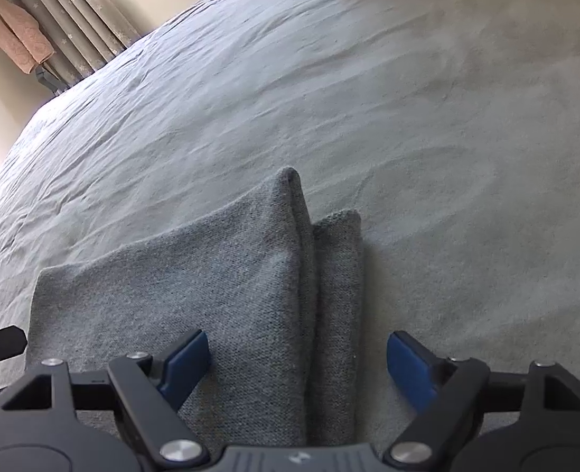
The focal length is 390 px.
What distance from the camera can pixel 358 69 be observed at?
31.3 centimetres

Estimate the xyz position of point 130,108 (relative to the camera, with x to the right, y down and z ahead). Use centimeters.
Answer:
(-28.1, -22.5, 62.8)

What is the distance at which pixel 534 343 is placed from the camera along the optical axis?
12.5cm

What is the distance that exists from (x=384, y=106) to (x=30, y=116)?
8.929 ft

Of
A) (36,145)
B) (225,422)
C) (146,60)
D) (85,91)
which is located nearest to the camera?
(225,422)

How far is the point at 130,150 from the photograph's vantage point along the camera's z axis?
475mm

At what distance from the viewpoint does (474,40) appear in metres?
0.257

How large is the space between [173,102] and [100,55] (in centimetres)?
230.6

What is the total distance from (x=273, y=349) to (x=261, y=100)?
11.01 inches

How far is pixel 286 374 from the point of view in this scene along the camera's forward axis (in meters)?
0.139

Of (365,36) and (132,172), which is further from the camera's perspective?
(132,172)

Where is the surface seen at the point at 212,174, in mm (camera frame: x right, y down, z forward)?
(-65, -52, 323)

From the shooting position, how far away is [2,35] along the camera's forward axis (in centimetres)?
178.8

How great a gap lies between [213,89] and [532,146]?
375 mm

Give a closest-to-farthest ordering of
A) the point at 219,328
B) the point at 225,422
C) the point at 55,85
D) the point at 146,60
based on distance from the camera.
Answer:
the point at 225,422
the point at 219,328
the point at 146,60
the point at 55,85

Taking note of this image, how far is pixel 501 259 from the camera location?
0.507 feet

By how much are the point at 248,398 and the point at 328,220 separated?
9.7 cm

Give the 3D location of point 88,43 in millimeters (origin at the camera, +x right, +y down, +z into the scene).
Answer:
(-1348, -1284, 2146)

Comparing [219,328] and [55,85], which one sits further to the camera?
[55,85]

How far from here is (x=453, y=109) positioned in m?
0.227

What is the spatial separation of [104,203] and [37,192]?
1.250ft

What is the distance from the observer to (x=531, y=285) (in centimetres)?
14.0
